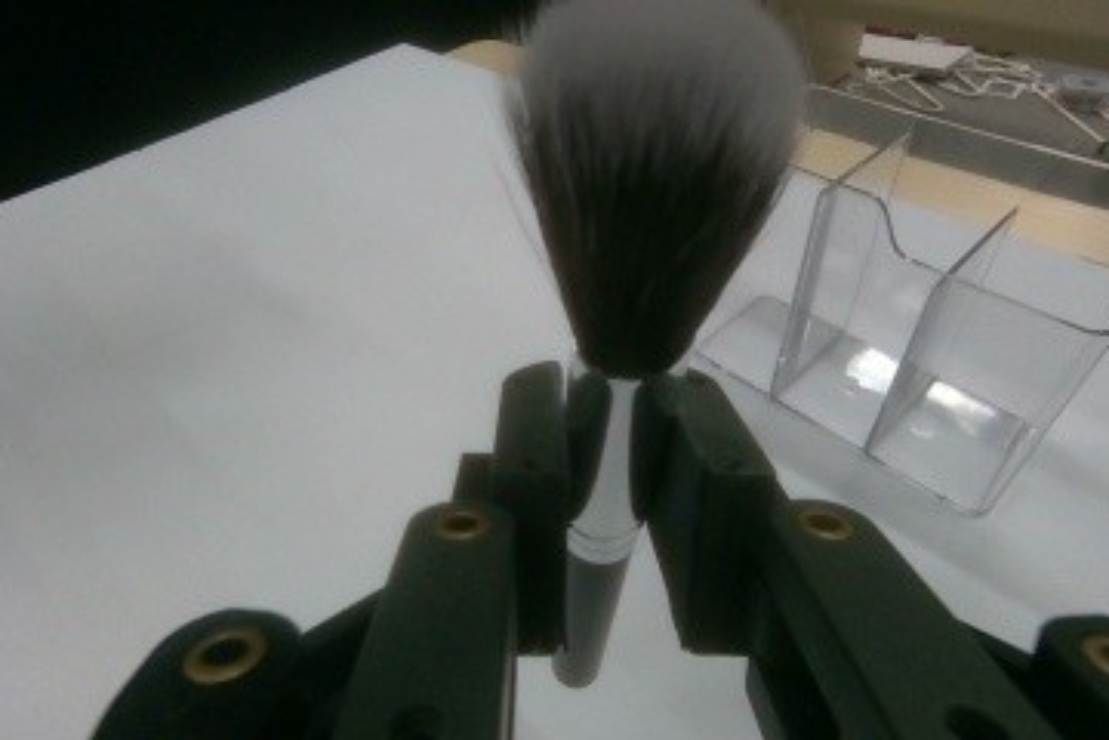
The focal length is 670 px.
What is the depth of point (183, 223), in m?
0.408
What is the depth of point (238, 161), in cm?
46.4
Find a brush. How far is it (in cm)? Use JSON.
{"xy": [657, 97], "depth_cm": 7.0}
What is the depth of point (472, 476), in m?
0.084
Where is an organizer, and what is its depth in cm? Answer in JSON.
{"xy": [919, 269], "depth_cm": 19.6}
